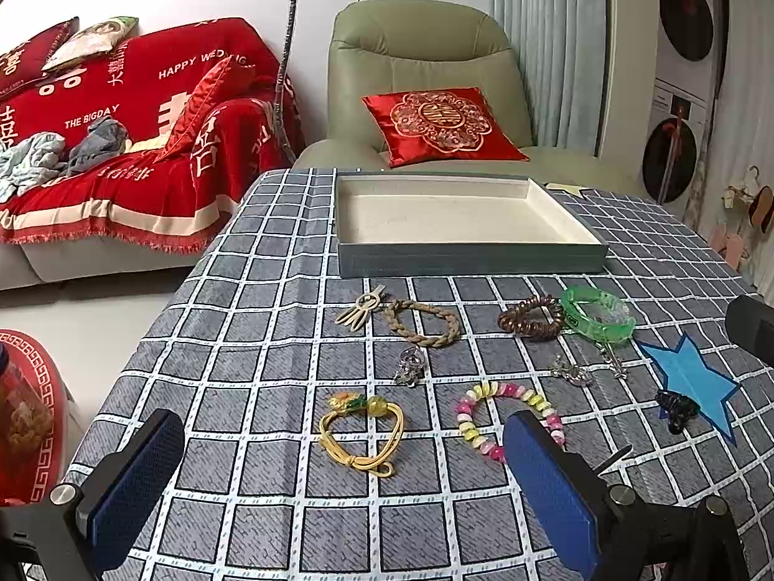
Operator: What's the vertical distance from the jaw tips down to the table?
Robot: 8.8 cm
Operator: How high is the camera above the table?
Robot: 19.4 cm
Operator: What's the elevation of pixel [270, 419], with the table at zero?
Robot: 0.0 cm
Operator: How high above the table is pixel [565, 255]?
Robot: 2.2 cm
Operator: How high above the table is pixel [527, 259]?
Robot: 1.7 cm
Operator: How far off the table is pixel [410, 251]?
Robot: 2.8 cm
